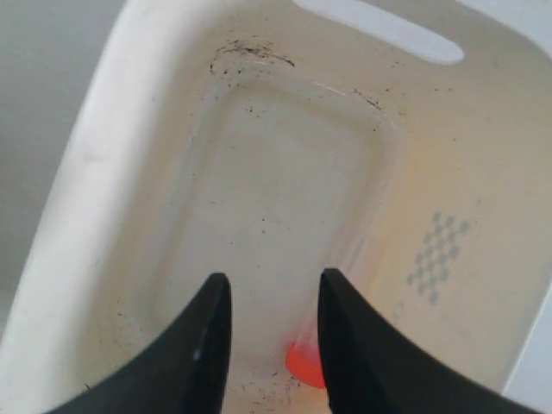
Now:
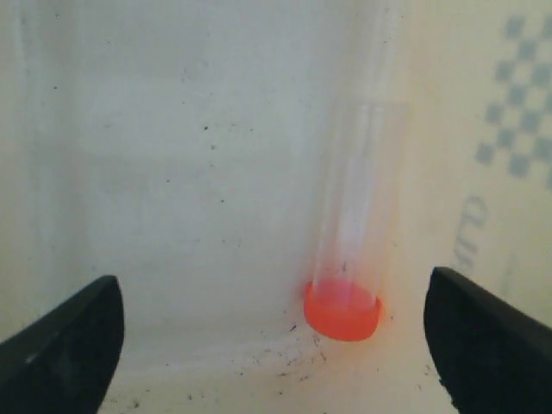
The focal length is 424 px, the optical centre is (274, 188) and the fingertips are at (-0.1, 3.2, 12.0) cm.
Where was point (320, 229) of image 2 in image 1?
[310, 306]
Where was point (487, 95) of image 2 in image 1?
[418, 248]
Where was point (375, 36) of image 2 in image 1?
[374, 198]
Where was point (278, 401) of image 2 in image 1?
out of view
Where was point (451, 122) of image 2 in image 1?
[401, 259]
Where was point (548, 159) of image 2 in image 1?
[433, 287]
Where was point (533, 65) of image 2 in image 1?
[439, 238]
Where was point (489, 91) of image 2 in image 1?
[419, 246]
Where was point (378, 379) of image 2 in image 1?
out of view
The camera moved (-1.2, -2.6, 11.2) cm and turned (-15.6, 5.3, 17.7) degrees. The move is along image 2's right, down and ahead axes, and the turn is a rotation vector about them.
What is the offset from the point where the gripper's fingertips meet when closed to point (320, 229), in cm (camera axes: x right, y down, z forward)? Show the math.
In image 1: (310, 306)
Lens distortion: small
With the camera's turn undone = (310, 306) rotated by (15.6, -5.3, -17.7) degrees = (286, 179)
Shift in y = 179 - 229 = -50 px
Pixels from centre = 179 - 188 = -9 px
Depth = (focal length * move down - pixels from centre * move ahead) / shift = (424 * (-2.6) - (-9) * 11.2) / (-50) = (-1102.4 - (-100.8)) / (-50) = -1001.6 / (-50) = 20.0 cm
Right of the camera = (x - centre x) * depth / focal length = (320 - 274) * 20.0 / 424 = 2.2 cm
Down from the camera = (y - centre y) * depth / focal length = (229 - 188) * 20.0 / 424 = 1.9 cm
From the fingertips = (right, down, depth) - fingertips = (2.2, 1.9, 20.0) - (-0.1, 3.2, 12.0) = (2.3, -1.3, 8.0) cm
Would the fingertips close on that exact spot? no
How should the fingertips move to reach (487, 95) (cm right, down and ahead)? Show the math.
In image 1: (418, 248)
Lens distortion: small
With the camera's turn undone = (418, 248) rotated by (15.6, -5.3, -17.7) degrees = (371, 93)
Shift in x = 371 - 487 = -116 px
Pixels from centre = 371 - 274 = 97 px
Depth = (focal length * move right - pixels from centre * move ahead) / shift = (424 * (-1.2) - 97 * 11.2) / (-116) = (-508.8 - 1086.4) / (-116) = -1595.2 / (-116) = 13.8 cm
Right of the camera = (x - centre x) * depth / focal length = (487 - 274) * 13.8 / 424 = 6.9 cm
Down from the camera = (y - centre y) * depth / focal length = (95 - 188) * 13.8 / 424 = -3.0 cm
From the fingertips = (right, down, depth) - fingertips = (6.9, -3.0, 13.8) - (-0.1, 3.2, 12.0) = (7.0, -6.2, 1.8) cm
Would the fingertips close on that exact spot? no
